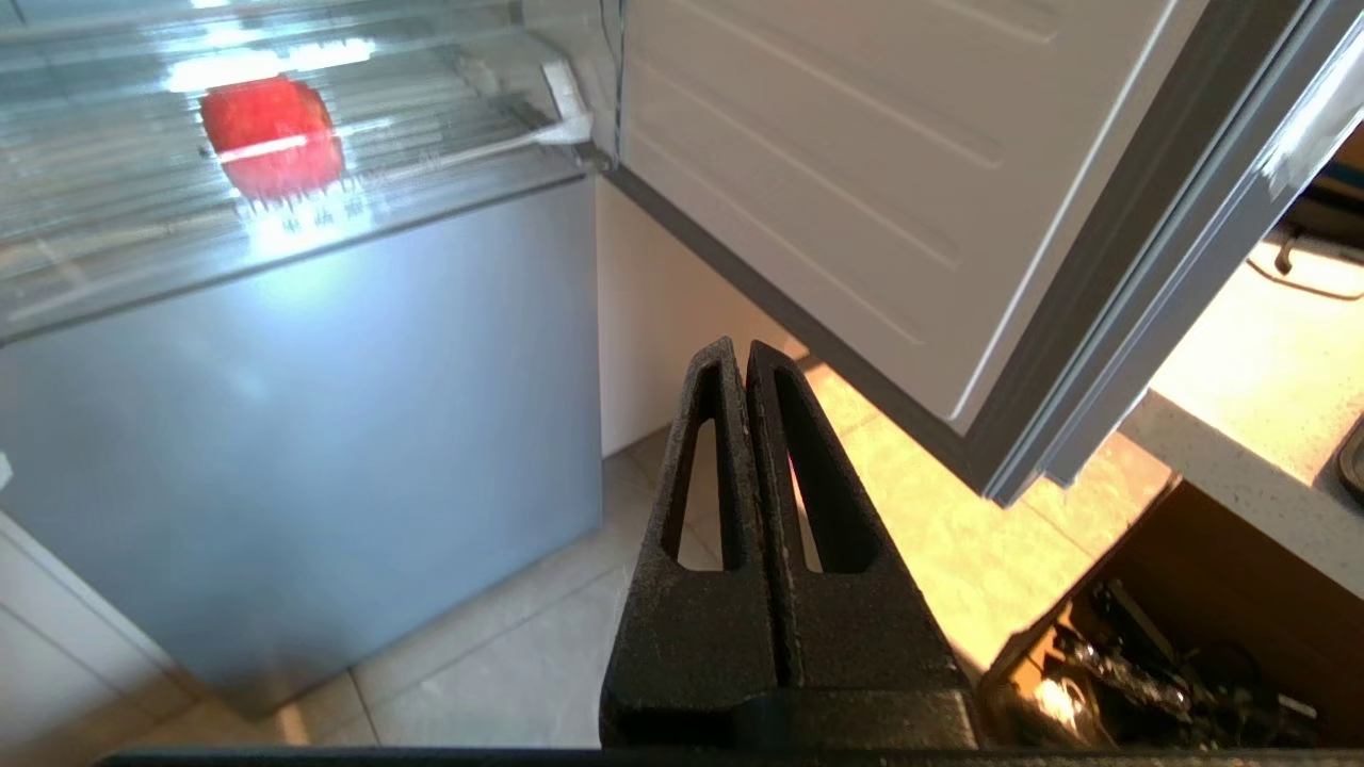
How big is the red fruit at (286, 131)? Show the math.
Actual size ≈ 7.1 cm
Endpoints: (217, 155), (329, 117)
Apparent size = √((329 - 217)² + (155 - 117)²) = 118 px
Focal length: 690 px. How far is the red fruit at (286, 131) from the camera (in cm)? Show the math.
Distance = focal length × actual size / apparent size = 690 × 7.1 / 118 = 41.5 cm
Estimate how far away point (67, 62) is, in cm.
55.2
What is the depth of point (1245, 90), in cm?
25.1
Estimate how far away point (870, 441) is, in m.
1.50
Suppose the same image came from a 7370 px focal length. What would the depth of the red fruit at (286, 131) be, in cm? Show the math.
Distance = focal length × actual size / apparent size = 7370 × 7.1 / 118 = 443.4 cm
